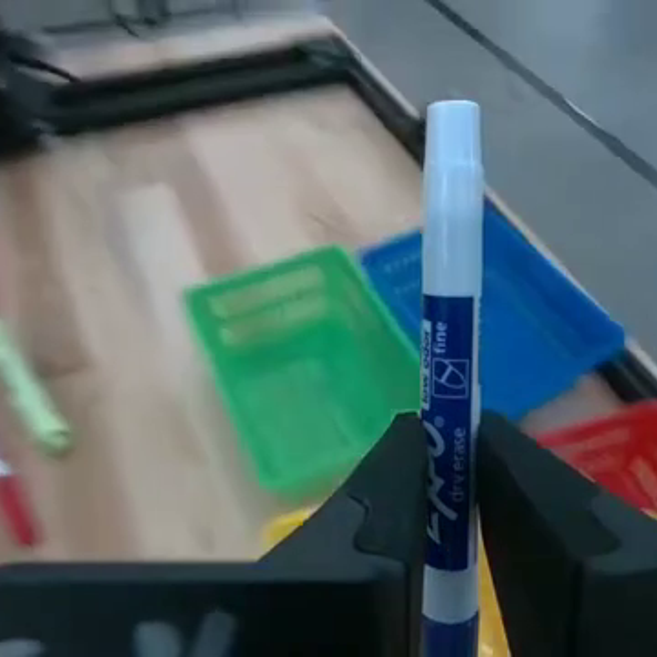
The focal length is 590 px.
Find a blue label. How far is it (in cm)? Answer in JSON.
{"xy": [449, 311], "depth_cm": 9.4}
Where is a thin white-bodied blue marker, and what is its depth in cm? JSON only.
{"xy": [453, 170], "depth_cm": 9.2}
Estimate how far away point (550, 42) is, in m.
2.707
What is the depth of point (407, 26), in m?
2.733
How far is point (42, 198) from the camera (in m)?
0.509
